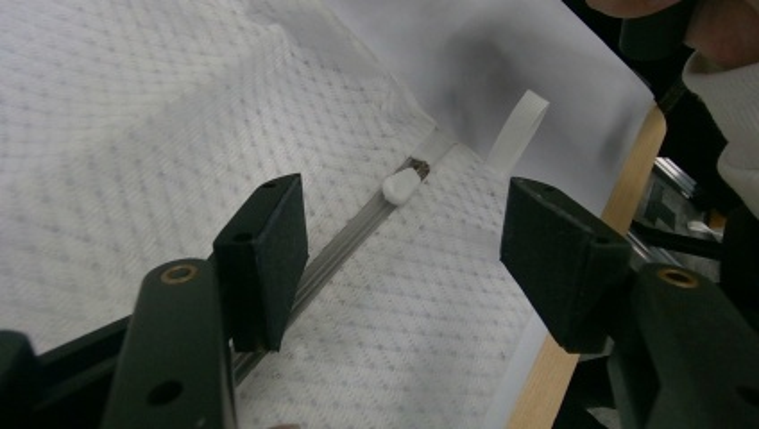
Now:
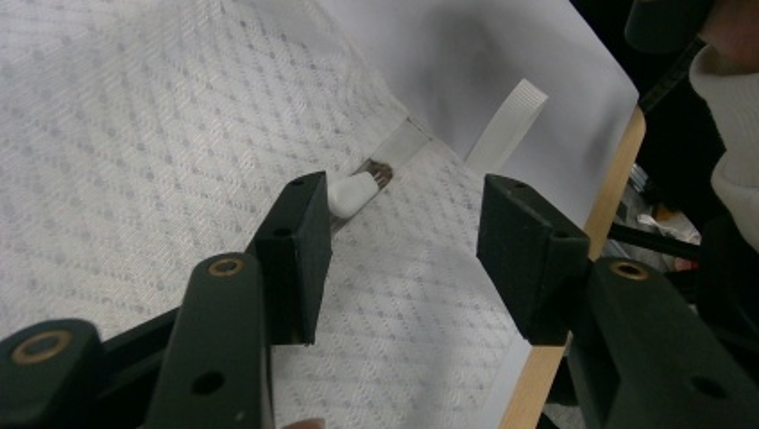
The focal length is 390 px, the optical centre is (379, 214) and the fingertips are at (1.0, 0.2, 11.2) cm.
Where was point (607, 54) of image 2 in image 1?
[620, 62]
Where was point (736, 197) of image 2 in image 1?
[739, 179]
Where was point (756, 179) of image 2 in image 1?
[754, 161]
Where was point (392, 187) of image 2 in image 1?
[430, 179]
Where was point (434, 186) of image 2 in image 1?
[462, 179]
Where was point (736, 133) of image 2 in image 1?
[727, 122]
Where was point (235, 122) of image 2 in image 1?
[304, 134]
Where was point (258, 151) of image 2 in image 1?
[323, 154]
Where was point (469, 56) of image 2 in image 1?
[487, 75]
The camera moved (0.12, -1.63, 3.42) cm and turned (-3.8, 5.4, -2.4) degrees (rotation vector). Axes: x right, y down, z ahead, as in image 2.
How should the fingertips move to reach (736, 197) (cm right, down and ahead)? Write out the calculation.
Same point in image 1: (739, 179)
Lens distortion: small
With the camera's turn undone = (739, 179) rotated by (3.8, -5.4, 2.4) degrees = (680, 170)
Disparity in x = 680 − 736 = -56 px
Pixels from centre = 680 − 379 = 301 px
Depth = (focal length × move right − pixels from centre × move ahead) ÷ disparity = (390 × 0.12 − 301 × 3.42) ÷ (-56) = (46.8 − 1029.42) ÷ (-56) = -982.62 ÷ (-56) = 17.5 cm
Right of the camera ≈ 16.2 cm
Down from the camera ≈ -0.8 cm
Offset = (right, down, depth) − fingertips = (16.2, -0.8, 17.5) − (1.0, 0.2, 11.2) = (15.2, -1.0, 6.3) cm
Between the fingers? no
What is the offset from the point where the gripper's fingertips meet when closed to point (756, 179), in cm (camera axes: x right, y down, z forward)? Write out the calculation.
Same point in image 1: (754, 161)
Lens distortion: small
With the camera's turn undone = (754, 161) rotated by (3.8, -5.4, 2.4) degrees = (694, 154)
Disparity in x = 694 − 756 = -62 px
Pixels from centre = 694 − 379 = 315 px
Depth = (focal length × move right − pixels from centre × move ahead) ÷ disparity = (390 × 0.12 − 315 × 3.42) ÷ (-62) = (46.8 − 1077.3) ÷ (-62) = -1030.5 ÷ (-62) = 16.6 cm
Right of the camera ≈ 16.2 cm
Down from the camera ≈ -1.5 cm
Offset = (right, down, depth) − fingertips = (16.2, -1.5, 16.6) − (1.0, 0.2, 11.2) = (15.2, -1.7, 5.4) cm
Between the fingers? no
